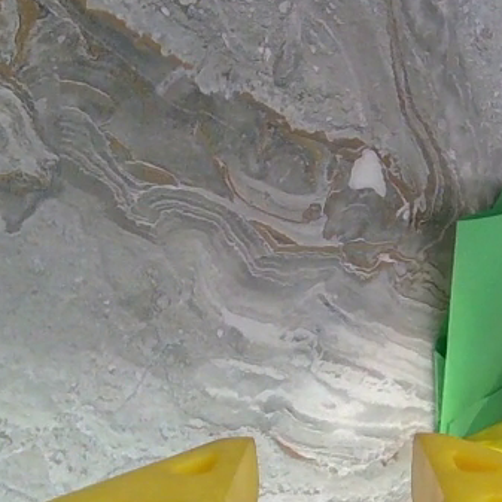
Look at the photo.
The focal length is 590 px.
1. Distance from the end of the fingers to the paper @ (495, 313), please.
About 224 millimeters.
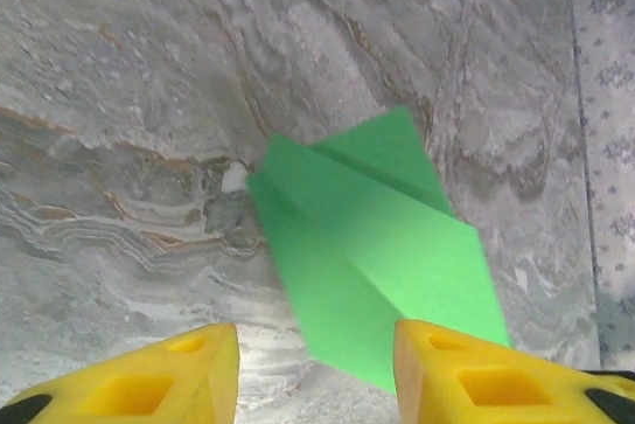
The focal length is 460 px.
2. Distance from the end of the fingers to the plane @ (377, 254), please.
About 111 millimeters.
